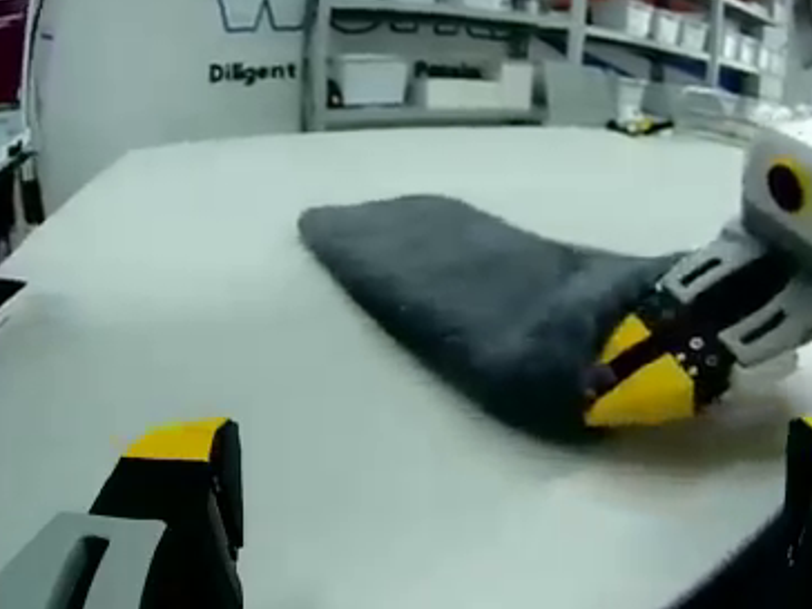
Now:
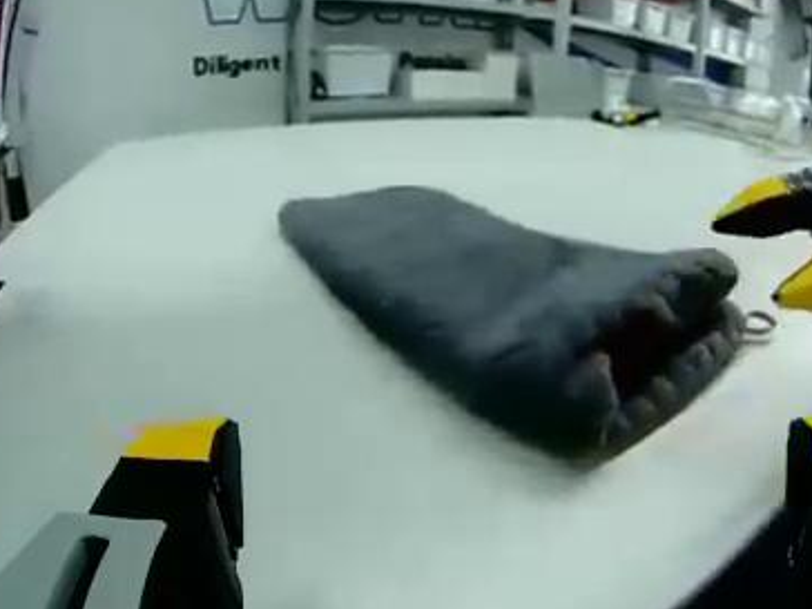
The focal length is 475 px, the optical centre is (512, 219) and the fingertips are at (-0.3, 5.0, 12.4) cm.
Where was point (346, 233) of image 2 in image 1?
[366, 240]
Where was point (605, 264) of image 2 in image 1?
[615, 270]
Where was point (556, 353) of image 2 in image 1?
[569, 357]
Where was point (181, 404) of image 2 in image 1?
[192, 406]
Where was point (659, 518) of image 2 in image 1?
[663, 515]
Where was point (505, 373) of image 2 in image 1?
[519, 376]
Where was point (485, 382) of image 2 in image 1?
[500, 385]
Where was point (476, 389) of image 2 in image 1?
[490, 391]
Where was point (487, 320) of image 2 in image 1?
[503, 325]
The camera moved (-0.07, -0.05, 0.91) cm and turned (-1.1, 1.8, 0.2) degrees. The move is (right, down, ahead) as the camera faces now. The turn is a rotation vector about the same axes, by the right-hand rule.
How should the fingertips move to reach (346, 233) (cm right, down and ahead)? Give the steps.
In image 1: (366, 240)
Lens distortion: small
With the camera's turn undone = (366, 240) rotated by (1.1, -1.8, -0.2) degrees = (350, 232)
Disparity in x = 350 − 346 = 4 px, too small to triangulate
Estimated depth ≈ 35.2 cm
Right of the camera ≈ -12.8 cm
Down from the camera ≈ 1.0 cm
From the fingertips = (right, down, depth) − fingertips = (-12.8, 1.0, 35.2) − (-0.3, 5.0, 12.4) = (-12.5, -4.0, 22.8) cm
Is that point where the fingertips would close? no
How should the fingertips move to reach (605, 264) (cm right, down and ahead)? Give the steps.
In image 1: (615, 270)
Lens distortion: small
With the camera's turn undone = (615, 270) rotated by (1.1, -1.8, -0.2) degrees = (599, 260)
Disparity in x = 599 − 605 = -6 px, too small to triangulate
Estimated depth ≈ 28.1 cm
Right of the camera = (x − centre x) × depth / focal length = (605 − 512) × 28.1 / 475 = 5.5 cm
Down from the camera = (y − centre y) × depth / focal length = (264 − 219) × 28.1 / 475 = 2.7 cm
From the fingertips = (right, down, depth) − fingertips = (5.5, 2.7, 28.1) − (-0.3, 5.0, 12.4) = (5.8, -2.3, 15.7) cm
Is that point where the fingertips would close? no
